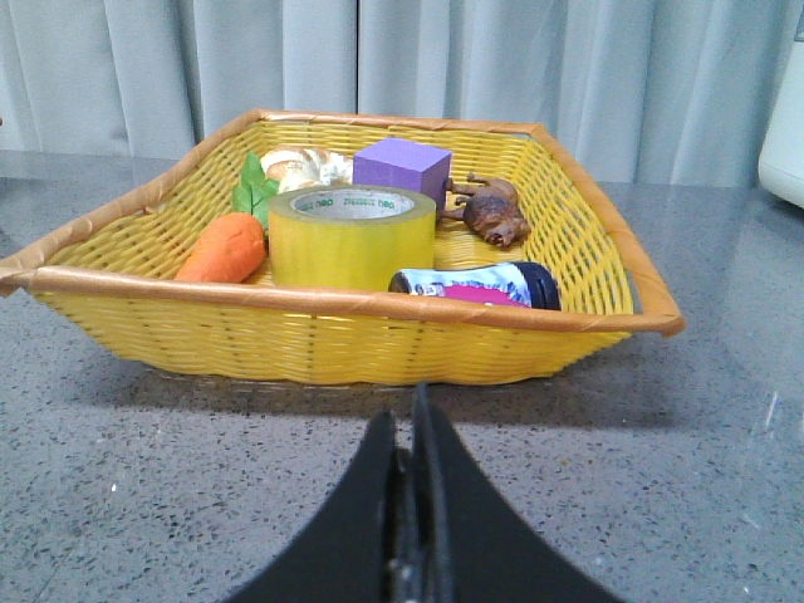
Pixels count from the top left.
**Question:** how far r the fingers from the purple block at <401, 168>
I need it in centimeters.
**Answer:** 36.8 centimeters

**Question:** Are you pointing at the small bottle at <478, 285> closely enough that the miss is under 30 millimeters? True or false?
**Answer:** false

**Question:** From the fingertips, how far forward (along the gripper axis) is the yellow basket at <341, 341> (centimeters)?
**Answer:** 14.2 centimeters

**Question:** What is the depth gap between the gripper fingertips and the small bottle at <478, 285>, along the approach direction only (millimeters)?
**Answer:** 182 millimeters

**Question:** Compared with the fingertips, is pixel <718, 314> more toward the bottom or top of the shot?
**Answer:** top

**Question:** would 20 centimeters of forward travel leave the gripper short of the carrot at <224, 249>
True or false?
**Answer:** true

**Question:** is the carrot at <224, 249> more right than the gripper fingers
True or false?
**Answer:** false

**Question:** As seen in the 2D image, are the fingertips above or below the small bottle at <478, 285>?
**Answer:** below

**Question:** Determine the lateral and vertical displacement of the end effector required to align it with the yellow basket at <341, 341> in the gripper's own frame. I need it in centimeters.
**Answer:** left 2.9 centimeters and down 4.4 centimeters

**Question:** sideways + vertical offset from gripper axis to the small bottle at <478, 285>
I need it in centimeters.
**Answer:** right 3.4 centimeters and down 3.3 centimeters

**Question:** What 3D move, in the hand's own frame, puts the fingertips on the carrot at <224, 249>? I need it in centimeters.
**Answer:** left 11.0 centimeters, down 4.0 centimeters and forward 26.1 centimeters

